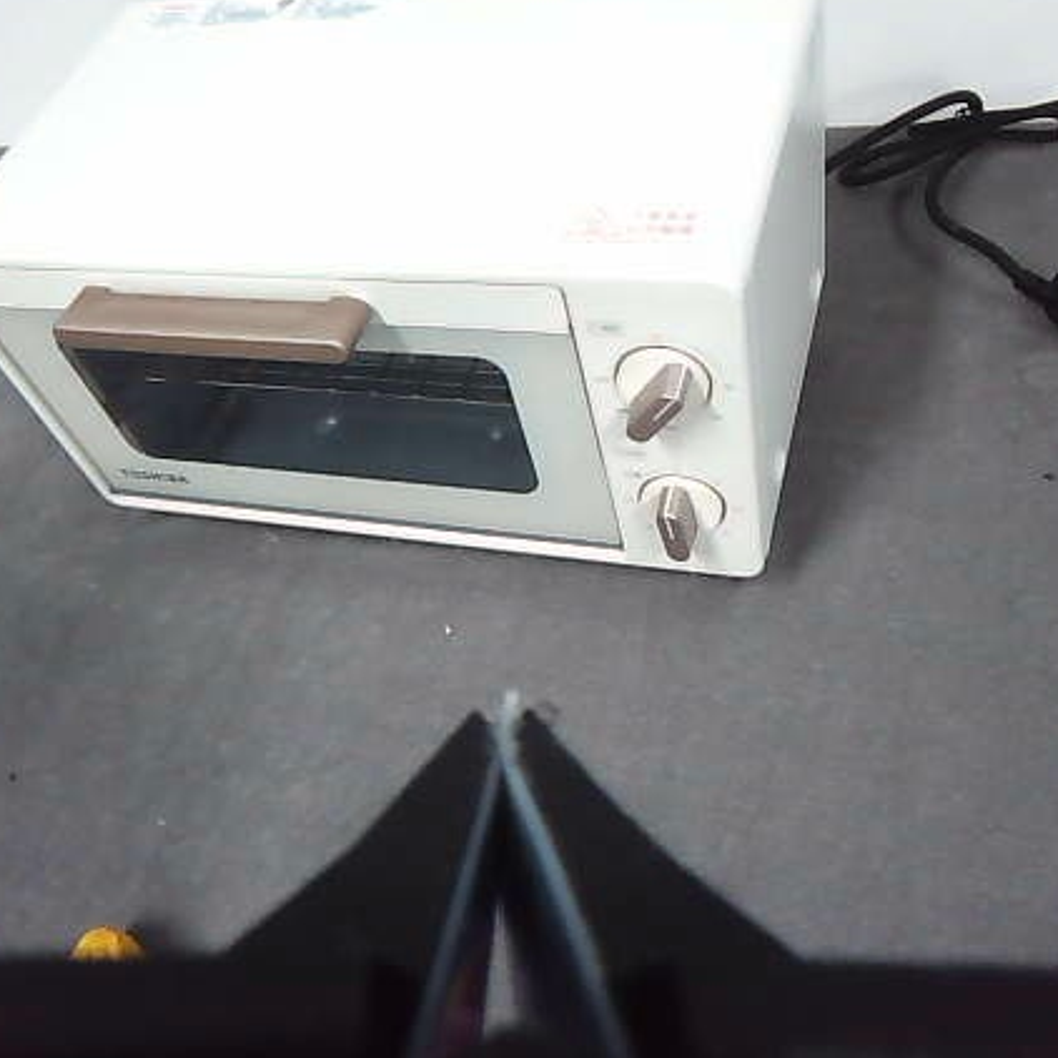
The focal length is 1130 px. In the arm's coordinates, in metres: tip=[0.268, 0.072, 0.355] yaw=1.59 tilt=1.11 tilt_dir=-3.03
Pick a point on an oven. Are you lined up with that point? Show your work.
Oven: at (412, 249)
Where the gripper would land, going straight down: below the image
Error right in the image ≈ -0.057 m
Error up in the image ≈ 0.285 m
Image right, in the arm's axes = (cos(yaw), sin(yaw)) = (cos(1.59), sin(1.59)) = (-0.019, 1.000)
Image up, in the arm's axes = (-sin(yaw), cos(yaw)) = (-1.000, -0.019)
Move = error right * image right + error up * image up = -0.057 * (-0.019, 1.000) + 0.285 * (-1.000, -0.019) = (-0.284, -0.062) m
New position = tip + move = (0.268, 0.072) + (-0.284, -0.062) = (-0.016, 0.010) m
Distance to move = sqrt((-0.284)^2 + (-0.062)^2) = 0.291 m
Lined up (within 0.02 m)? 0.291 >= 0.02, so no
